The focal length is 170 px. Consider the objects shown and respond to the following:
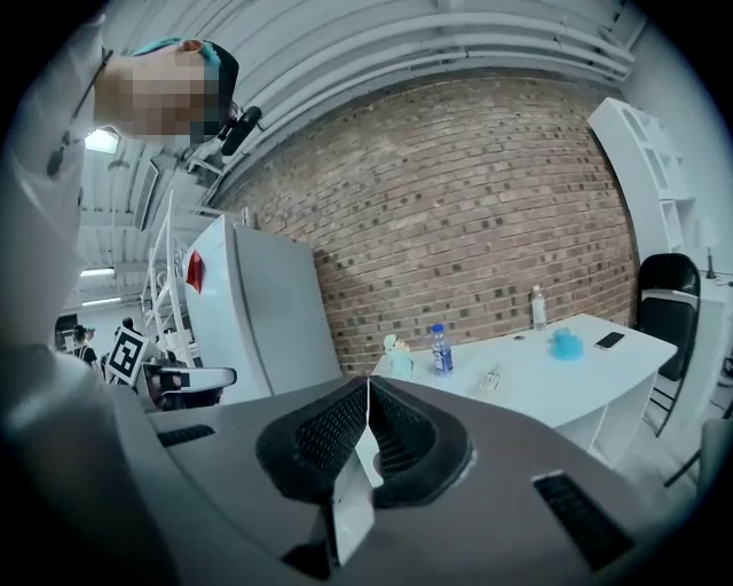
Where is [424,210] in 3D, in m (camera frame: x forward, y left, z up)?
(0.825, -0.306, 0.414)

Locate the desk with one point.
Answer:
[562,371]

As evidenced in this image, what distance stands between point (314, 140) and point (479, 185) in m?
1.144

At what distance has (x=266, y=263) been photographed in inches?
25.97

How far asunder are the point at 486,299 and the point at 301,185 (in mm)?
1331

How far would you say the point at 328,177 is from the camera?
0.989 meters

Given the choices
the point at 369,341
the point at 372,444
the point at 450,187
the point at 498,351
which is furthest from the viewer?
the point at 369,341

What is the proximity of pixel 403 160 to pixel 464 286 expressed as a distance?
2.502ft

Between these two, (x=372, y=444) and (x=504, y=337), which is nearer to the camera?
(x=372, y=444)

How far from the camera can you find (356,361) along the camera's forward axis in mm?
1030

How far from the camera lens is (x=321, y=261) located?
105.2 centimetres

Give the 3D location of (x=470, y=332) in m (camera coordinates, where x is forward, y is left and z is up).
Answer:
(0.800, -0.540, -0.219)

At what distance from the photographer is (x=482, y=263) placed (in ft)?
2.475

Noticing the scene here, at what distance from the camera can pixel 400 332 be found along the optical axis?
3.037 ft

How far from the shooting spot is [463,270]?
0.791 m

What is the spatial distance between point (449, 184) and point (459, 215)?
0.582 feet

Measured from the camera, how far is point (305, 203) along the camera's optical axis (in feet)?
3.478

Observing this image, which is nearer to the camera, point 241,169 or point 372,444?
point 372,444
